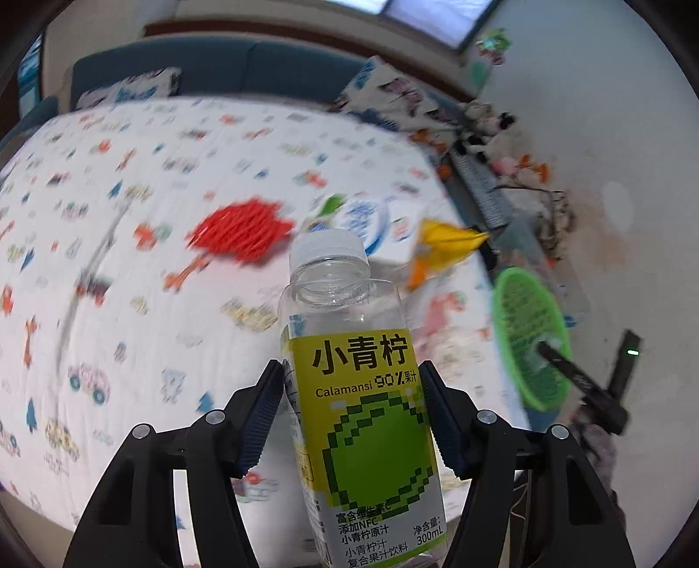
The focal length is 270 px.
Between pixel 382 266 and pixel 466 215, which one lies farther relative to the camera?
pixel 466 215

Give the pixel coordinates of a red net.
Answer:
(240, 232)

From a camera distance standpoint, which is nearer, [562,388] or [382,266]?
[382,266]

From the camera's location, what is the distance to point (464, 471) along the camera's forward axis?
6.2cm

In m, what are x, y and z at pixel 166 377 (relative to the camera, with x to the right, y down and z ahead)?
(-0.147, 0.065, 0.173)

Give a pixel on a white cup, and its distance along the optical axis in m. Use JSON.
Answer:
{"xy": [367, 219], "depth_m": 0.228}

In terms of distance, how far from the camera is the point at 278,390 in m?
0.107

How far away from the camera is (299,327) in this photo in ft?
0.343

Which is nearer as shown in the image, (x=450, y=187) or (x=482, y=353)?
(x=482, y=353)

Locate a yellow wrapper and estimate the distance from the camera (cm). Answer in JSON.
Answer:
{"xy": [446, 245], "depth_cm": 26.1}

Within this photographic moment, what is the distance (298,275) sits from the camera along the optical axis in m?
0.122

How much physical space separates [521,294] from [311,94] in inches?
45.01

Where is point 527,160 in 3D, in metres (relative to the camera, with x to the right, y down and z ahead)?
(0.841, -0.644, 0.935)

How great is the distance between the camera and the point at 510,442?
0.198 feet

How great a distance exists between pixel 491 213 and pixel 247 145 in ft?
3.254

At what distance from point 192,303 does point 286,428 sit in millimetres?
135

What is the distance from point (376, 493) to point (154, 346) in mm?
202

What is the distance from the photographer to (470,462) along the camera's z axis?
6.2 cm

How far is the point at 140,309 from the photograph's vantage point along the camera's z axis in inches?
7.39

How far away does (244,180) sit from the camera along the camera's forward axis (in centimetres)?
30.5

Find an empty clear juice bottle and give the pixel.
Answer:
[363, 411]

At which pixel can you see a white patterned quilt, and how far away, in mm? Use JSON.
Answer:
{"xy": [153, 197], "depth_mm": 243}
